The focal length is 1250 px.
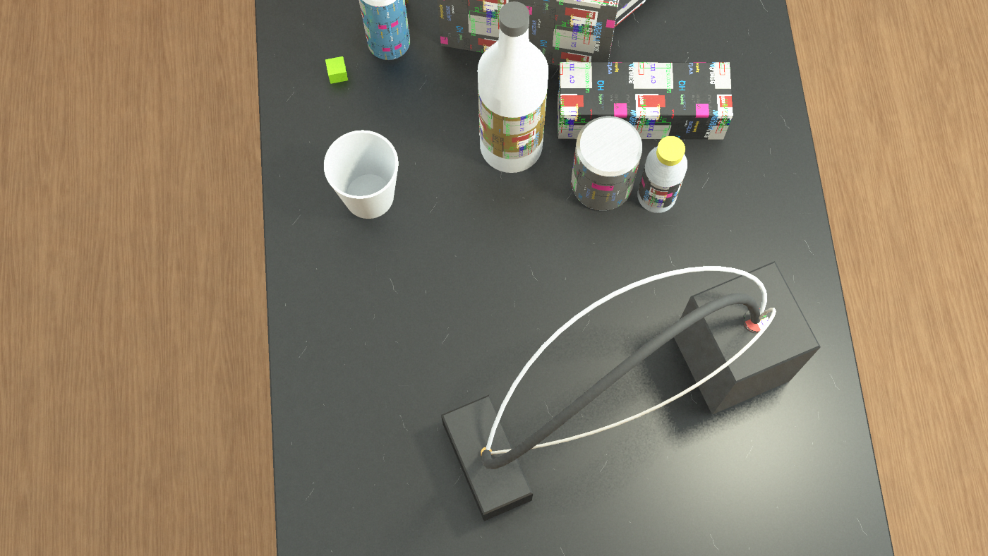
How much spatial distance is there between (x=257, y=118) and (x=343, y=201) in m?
0.860

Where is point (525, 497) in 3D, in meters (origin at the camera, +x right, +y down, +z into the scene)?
(0.033, 0.233, 1.330)

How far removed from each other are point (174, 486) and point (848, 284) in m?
1.178

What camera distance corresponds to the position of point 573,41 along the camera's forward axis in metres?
1.487

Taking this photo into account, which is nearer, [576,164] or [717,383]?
[717,383]

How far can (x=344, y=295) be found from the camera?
1455mm

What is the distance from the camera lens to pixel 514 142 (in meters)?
1.422

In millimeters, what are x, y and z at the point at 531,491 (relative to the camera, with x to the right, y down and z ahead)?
(40, 227, 1332)

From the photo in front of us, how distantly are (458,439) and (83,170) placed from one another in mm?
1165

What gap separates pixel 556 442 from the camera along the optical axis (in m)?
1.284

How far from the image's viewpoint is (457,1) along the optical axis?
145.3 cm

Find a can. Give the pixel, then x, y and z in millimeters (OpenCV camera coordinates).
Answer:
(605,162), at (124, -128, 1388)

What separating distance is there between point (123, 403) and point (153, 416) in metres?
0.056

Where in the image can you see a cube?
(336, 70)

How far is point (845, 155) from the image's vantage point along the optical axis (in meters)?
2.219

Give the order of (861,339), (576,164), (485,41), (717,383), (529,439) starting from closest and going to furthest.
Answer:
1. (529,439)
2. (717,383)
3. (576,164)
4. (485,41)
5. (861,339)

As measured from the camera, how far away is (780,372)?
133.0cm

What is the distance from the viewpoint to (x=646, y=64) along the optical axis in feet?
4.844

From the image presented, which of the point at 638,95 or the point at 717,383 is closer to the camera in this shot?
the point at 717,383
